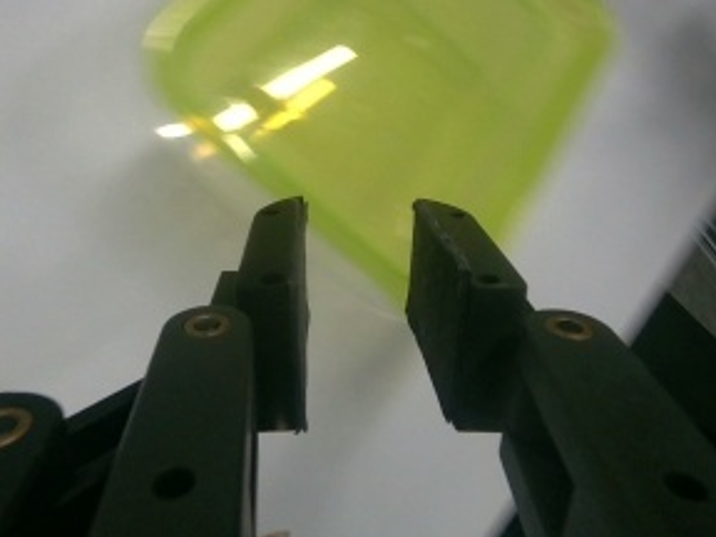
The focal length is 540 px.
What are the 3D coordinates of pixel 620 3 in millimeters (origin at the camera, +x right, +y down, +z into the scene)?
(142, -144, 298)

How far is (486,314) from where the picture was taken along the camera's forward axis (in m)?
0.081

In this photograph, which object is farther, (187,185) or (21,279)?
(187,185)

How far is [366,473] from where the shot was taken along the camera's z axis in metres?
0.174

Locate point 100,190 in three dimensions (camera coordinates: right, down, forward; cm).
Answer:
(-8.0, -2.4, 16.1)

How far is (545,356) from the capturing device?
0.071 metres

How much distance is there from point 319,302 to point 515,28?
0.562ft

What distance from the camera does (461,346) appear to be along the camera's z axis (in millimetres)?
84

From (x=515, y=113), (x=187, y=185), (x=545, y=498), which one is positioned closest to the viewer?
(x=545, y=498)

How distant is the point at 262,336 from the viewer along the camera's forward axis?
0.081 metres

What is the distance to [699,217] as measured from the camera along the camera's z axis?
10.98 inches

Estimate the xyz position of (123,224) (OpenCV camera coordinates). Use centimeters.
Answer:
(-7.3, -1.3, 16.2)

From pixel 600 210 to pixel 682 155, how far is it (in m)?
0.074

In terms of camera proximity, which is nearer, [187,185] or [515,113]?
[187,185]

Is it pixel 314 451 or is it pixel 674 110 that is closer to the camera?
pixel 314 451

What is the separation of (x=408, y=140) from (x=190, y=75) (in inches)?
3.40

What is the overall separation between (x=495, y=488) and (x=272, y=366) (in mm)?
141

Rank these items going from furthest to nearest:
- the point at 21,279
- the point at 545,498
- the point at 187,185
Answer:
the point at 187,185
the point at 21,279
the point at 545,498

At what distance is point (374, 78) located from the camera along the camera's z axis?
216 millimetres

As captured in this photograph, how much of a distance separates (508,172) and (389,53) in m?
0.071

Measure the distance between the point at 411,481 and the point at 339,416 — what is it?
3.3 centimetres

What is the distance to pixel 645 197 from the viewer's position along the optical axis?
26.6 centimetres

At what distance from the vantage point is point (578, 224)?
242 millimetres
